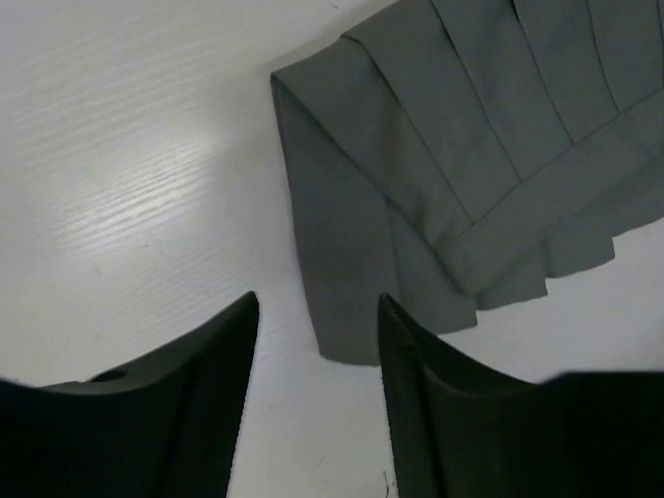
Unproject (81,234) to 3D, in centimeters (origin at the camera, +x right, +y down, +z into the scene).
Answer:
(-14.7, -1.1, 23.8)

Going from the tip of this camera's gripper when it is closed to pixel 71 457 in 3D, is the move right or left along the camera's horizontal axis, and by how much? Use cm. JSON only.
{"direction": "left", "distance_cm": 2.5}

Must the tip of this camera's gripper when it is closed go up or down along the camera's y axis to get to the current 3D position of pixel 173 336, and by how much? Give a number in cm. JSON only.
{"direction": "down", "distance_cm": 3.8}

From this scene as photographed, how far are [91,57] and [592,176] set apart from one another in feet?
1.024

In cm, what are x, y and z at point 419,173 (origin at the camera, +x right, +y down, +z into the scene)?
(5.5, -4.9, 25.5)

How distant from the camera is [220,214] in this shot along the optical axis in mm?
251

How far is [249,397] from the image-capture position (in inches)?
11.32

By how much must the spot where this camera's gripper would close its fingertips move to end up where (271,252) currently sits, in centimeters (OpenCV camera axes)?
(-3.3, -1.7, 11.5)

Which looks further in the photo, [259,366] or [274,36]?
[259,366]

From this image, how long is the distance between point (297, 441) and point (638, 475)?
0.307 m

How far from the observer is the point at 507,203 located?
26.6 centimetres

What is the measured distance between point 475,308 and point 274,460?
0.615 feet

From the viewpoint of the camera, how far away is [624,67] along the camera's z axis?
0.261 metres

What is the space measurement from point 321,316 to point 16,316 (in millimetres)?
186

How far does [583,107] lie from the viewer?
0.856ft

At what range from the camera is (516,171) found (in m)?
0.263

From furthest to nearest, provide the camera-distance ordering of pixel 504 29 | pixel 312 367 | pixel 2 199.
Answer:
pixel 312 367
pixel 504 29
pixel 2 199

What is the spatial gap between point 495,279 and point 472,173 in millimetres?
75

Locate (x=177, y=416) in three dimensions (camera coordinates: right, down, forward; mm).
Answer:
(-27, 29, 71)

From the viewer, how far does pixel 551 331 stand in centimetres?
32.9

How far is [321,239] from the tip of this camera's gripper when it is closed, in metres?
0.116

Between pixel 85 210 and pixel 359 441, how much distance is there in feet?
0.828

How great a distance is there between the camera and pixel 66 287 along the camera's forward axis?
244mm

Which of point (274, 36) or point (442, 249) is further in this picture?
point (442, 249)

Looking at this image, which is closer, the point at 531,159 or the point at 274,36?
the point at 274,36

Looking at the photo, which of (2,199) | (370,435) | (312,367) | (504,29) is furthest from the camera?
(370,435)

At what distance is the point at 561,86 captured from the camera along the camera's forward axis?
0.842ft
